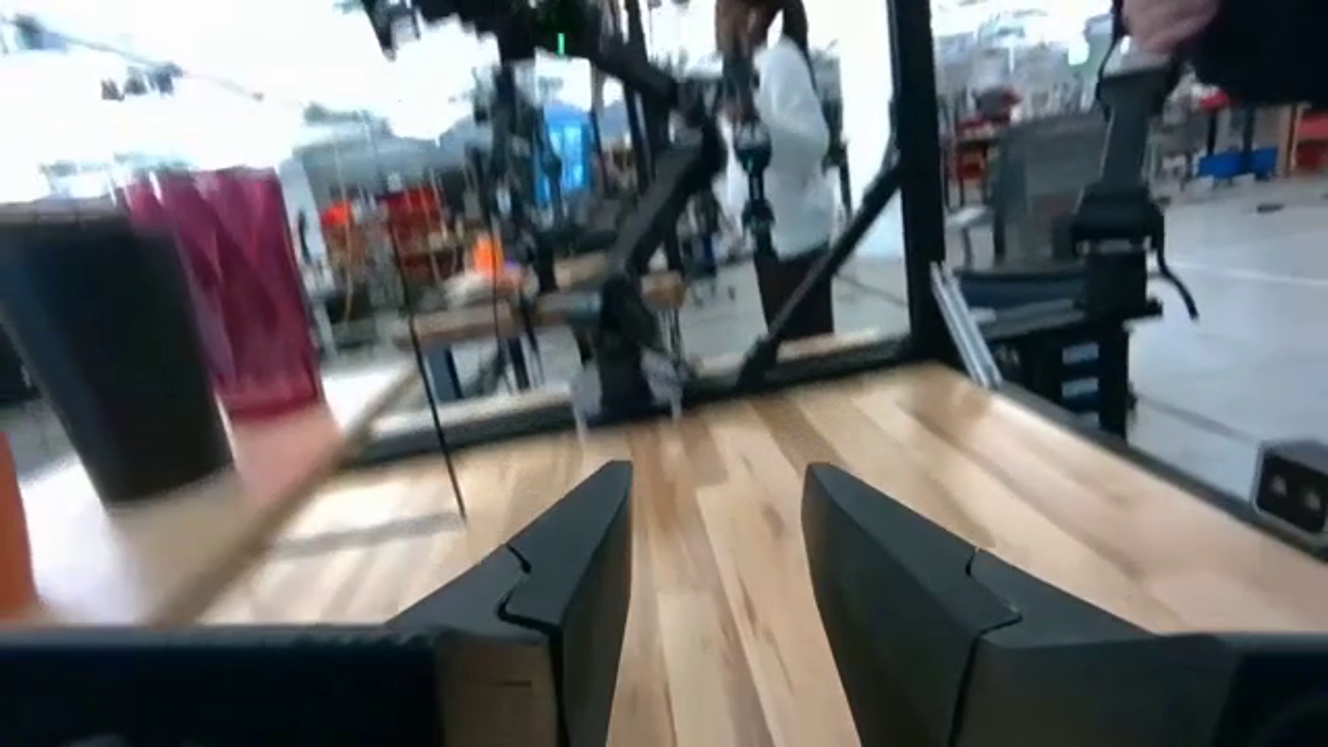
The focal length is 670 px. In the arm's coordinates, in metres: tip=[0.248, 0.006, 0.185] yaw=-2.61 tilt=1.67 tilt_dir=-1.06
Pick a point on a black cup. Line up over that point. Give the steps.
Black cup: pixel (94, 291)
Going straight down, the gripper lands: below the image
Offset right in the image ~ -0.259 m
Offset up in the image ~ 0.192 m
Image right, in the arm's axes = (cos(yaw), sin(yaw)) = (cos(-2.61), sin(-2.61)) = (-0.862, -0.507)
Image up, in the arm's axes = (-sin(yaw), cos(yaw)) = (0.507, -0.862)
Move = offset right * image right + offset up * image up = -0.259 * (-0.862, -0.507) + 0.192 * (0.507, -0.862) = (0.321, -0.034) m
Target = tip + move = (0.248, 0.006) + (0.321, -0.034) = (0.569, -0.028) m
Length of the move = sqrt(0.321**2 + (-0.034)**2) = 0.323 m
Lined up before the move (within 0.02 m)? 0.323 >= 0.02, so no
